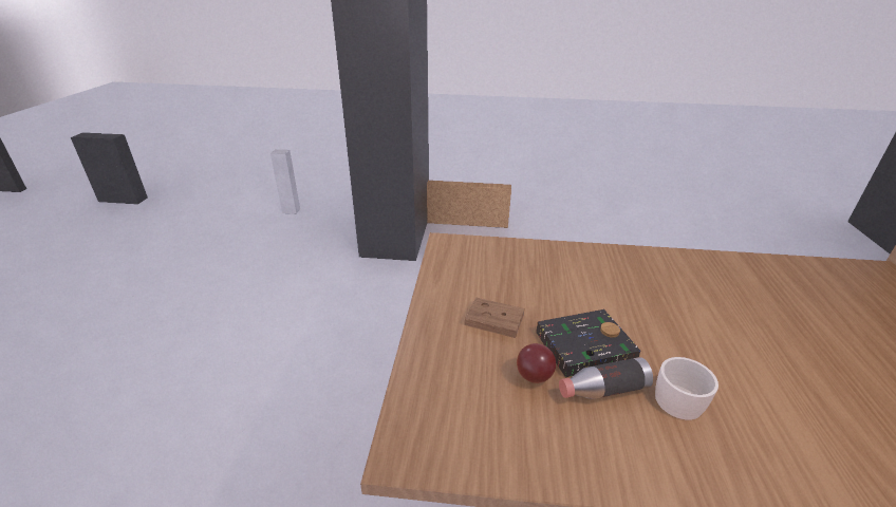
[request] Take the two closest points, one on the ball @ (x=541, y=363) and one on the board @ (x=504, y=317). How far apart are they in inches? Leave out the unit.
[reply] 3
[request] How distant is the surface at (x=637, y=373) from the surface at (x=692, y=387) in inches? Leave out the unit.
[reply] 4
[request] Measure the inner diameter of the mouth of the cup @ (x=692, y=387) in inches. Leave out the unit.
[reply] 3
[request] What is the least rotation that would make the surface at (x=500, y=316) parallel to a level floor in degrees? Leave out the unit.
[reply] 2
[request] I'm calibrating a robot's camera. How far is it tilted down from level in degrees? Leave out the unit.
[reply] 32
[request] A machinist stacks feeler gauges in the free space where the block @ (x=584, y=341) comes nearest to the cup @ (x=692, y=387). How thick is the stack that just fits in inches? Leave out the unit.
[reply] 2
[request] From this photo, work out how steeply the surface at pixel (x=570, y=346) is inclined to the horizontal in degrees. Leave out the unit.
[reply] 0
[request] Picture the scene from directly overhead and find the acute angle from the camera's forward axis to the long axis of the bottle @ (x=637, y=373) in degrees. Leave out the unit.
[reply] 75
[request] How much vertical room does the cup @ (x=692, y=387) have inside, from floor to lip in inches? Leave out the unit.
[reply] 2
